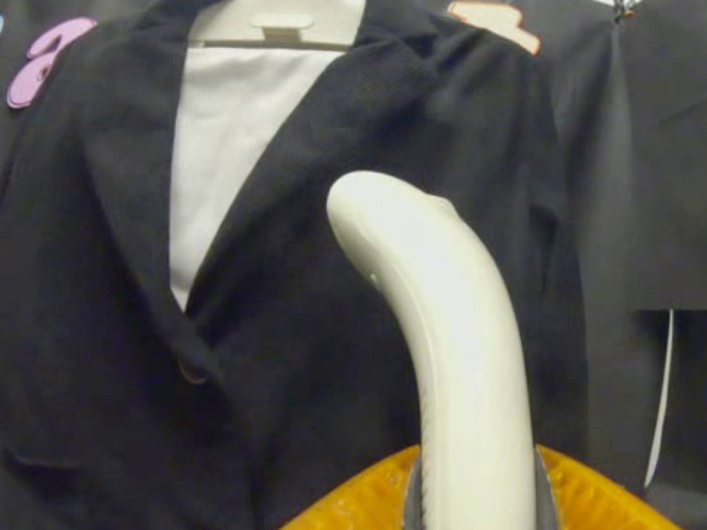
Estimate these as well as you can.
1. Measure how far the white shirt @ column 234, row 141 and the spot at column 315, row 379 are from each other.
17.4 centimetres
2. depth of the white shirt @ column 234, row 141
28.8 centimetres
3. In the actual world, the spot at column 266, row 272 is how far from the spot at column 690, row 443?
78.0 centimetres
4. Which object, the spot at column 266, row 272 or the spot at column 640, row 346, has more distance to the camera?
the spot at column 640, row 346
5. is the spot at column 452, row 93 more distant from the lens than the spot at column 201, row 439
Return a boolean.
true
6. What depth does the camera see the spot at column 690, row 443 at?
59.5 centimetres
